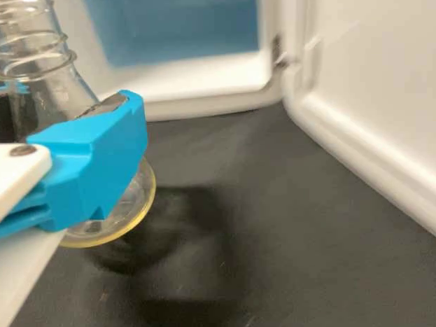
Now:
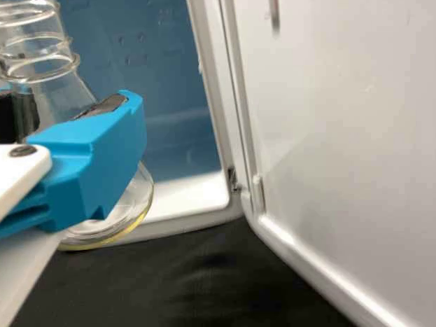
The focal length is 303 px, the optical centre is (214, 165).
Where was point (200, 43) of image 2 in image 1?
out of view
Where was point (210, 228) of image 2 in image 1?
[241, 112]
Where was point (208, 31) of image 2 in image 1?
out of view
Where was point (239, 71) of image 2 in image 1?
out of view
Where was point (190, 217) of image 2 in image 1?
[219, 97]
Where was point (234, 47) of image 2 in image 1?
out of view
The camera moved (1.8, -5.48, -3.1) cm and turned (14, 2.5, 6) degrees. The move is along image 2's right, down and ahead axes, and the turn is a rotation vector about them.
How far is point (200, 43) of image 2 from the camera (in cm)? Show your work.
In image 1: out of view, so can't triangulate
Depth: about 29.8 cm
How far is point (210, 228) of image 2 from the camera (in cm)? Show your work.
In image 1: (241, 112)
Lens distortion: small
With the camera's turn undone = (241, 112) rotated by (-14, -2.5, -6) degrees = (226, 185)
Parallax in y = 185 - 228 = -43 px
Pixels from centre = 185 - 165 = 20 px
Depth = (focal length * move down - pixels from centre * move ahead) / parallax = (303 * (-5.48) - 20 * (-3.1)) / (-43) = (-1660.44 - (-62)) / (-43) = -1598.44 / (-43) = 37.2 cm
